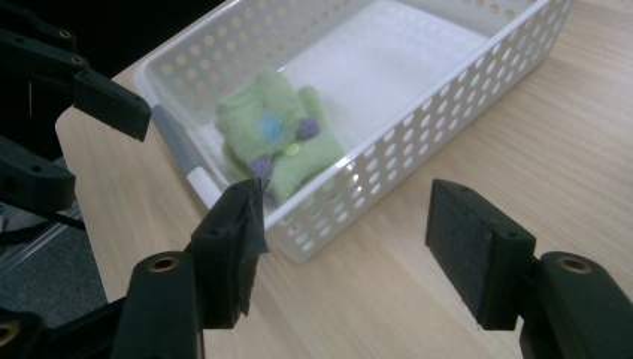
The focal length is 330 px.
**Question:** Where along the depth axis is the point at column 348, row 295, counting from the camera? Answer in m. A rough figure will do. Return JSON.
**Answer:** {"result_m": 0.21}

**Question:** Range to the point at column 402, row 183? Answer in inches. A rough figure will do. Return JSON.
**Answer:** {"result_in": 10}

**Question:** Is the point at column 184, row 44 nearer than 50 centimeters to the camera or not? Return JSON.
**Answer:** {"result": true}

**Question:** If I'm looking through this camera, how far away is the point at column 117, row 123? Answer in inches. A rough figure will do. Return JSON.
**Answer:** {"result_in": 7}

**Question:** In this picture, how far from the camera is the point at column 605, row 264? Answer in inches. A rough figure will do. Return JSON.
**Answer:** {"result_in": 7}

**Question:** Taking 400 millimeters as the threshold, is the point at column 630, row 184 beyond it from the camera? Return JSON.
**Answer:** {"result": false}

